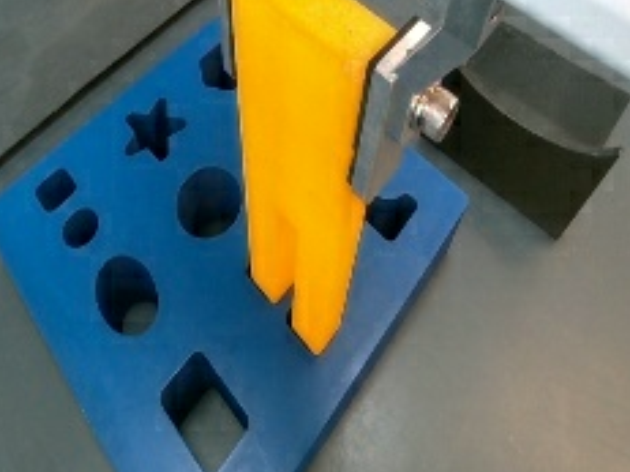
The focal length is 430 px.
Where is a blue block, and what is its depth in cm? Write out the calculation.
Position in the image: (143, 205)
Edge pixels: (26, 178), (354, 389)
Apparent span = √((354 − 26)² + (389 − 178)²) = 390 px
Physical span ≈ 23.6 cm
Distance = focal length × physical span / apparent span = 430 × 23.6 / 390 = 26.0 cm
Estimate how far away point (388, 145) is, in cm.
12.2
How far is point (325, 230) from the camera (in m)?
0.161
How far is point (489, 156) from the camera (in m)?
0.321
